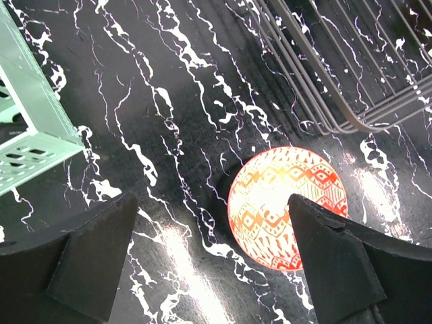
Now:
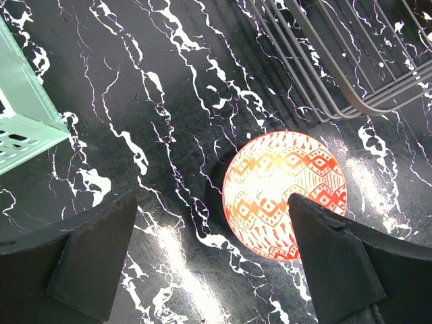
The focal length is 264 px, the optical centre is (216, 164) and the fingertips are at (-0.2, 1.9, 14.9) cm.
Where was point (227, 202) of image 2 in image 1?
[232, 213]
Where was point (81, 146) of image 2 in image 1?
[94, 158]
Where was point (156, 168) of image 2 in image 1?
[164, 179]
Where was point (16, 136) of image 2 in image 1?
[36, 151]
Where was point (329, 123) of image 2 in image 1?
[331, 137]
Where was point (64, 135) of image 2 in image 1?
[79, 148]
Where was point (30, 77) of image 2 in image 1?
[48, 94]
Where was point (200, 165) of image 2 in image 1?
[206, 177]
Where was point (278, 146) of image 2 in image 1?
[281, 160]
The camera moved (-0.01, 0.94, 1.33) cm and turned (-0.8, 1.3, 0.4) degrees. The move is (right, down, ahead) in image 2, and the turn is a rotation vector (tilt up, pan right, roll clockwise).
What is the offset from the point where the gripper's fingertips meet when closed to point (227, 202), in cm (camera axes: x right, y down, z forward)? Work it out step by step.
In image 1: (232, 213)
Lens distortion: small
Without the rotation = (232, 213) rotated by (0.8, -1.3, -0.4) degrees = (226, 209)
Parallax in y = 209 - 202 = 7 px, too small to triangulate
Estimated depth: about 23.8 cm
Right of the camera = (x - centre x) * depth / focal length = (227 - 216) * 23.8 / 264 = 1.0 cm
Down from the camera = (y - centre y) * depth / focal length = (202 - 164) * 23.8 / 264 = 3.4 cm
Offset = (right, down, depth) - fingertips = (1.0, 3.4, 23.8) - (-0.2, 1.9, 14.9) = (1.2, 1.5, 8.9) cm
Between the fingers? no
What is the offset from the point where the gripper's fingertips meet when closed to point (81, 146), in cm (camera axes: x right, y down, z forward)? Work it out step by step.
In image 1: (94, 158)
Lens distortion: small
Without the rotation = (94, 158) rotated by (0.8, -1.3, -0.4) degrees = (87, 155)
Parallax in y = 155 - 146 = 9 px, too small to triangulate
Estimated depth: about 28.3 cm
Right of the camera: about -14.7 cm
Down from the camera: about -1.9 cm
Offset = (right, down, depth) - fingertips = (-14.7, -1.9, 28.3) - (-0.2, 1.9, 14.9) = (-14.5, -3.8, 13.4) cm
Between the fingers? no
